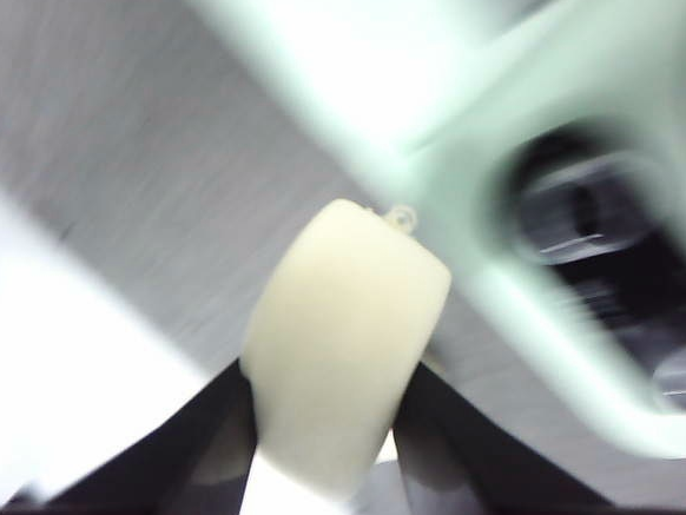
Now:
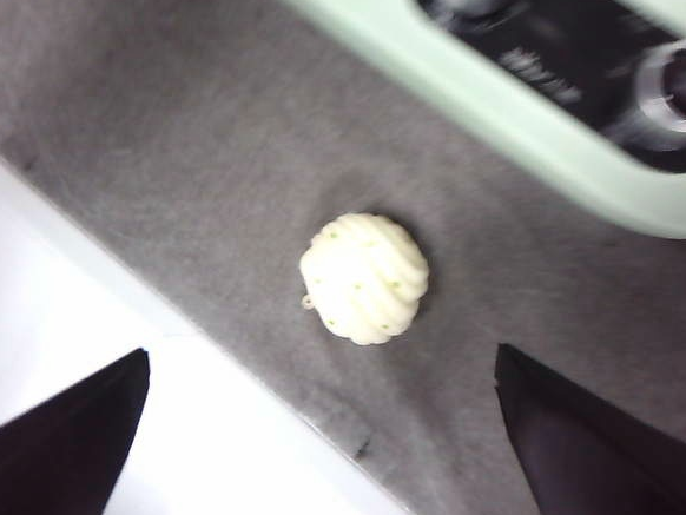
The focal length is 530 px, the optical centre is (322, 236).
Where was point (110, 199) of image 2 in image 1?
[148, 286]
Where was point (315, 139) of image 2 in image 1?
hidden
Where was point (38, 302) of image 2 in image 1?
[81, 368]
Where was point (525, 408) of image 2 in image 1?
on the gripper
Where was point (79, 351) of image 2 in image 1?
[123, 413]
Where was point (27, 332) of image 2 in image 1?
[73, 392]
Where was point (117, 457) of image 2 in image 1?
on the gripper
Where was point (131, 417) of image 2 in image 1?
on the gripper
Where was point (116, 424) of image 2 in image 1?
on the gripper
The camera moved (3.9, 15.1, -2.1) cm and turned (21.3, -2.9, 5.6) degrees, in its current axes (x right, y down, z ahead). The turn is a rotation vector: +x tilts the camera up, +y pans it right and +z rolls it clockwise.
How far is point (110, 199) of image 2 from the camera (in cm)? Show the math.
Match in image 1: (148, 286)
Lens distortion: small
Corrected for the turn = (148, 286) rotated by (-21.3, 2.9, -5.6) degrees = (175, 518)
Parallax in y = 518 - 199 = 319 px
Pixels from centre = 518 - 236 = 282 px
Depth = (focal length * move down - pixels from centre * move ahead) / parallax = (530 * 15.1 - 282 * (-2.1)) / 319 = (8003 - (-592.2)) / 319 = 8595.2 / 319 = 26.9 cm
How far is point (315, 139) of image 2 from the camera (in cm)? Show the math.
Match in image 1: hidden, so can't triangulate
Depth by eye ≈ 26.2 cm
